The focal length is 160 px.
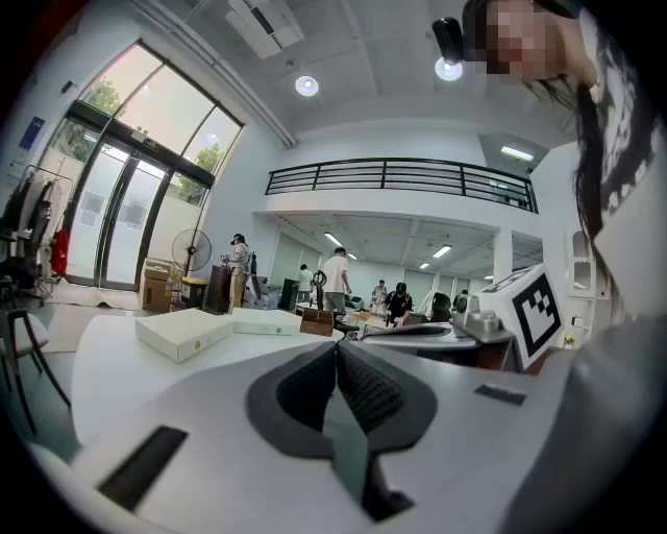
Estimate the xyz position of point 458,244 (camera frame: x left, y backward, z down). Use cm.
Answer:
(-316.2, -337.3, -50.7)

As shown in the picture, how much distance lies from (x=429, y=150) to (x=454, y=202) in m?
1.358

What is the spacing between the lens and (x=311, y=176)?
11.069 ft

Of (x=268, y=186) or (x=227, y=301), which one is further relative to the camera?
(x=268, y=186)

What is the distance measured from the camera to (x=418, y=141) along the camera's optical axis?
2561 mm

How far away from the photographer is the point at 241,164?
3050 millimetres

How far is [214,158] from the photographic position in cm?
262.1

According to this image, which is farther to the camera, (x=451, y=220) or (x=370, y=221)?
(x=370, y=221)

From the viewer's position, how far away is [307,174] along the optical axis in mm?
3431

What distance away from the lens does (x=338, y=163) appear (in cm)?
311.7

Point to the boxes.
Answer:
[186, 334]

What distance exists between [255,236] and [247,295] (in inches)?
65.54

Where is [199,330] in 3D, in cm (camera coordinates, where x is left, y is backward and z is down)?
(47.2, -42.8, 23.2)

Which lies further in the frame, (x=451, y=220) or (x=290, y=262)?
(x=290, y=262)

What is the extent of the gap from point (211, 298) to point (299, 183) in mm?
3214

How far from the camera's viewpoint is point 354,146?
10.191 feet

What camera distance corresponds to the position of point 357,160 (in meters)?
2.930

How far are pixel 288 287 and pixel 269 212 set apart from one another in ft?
8.140
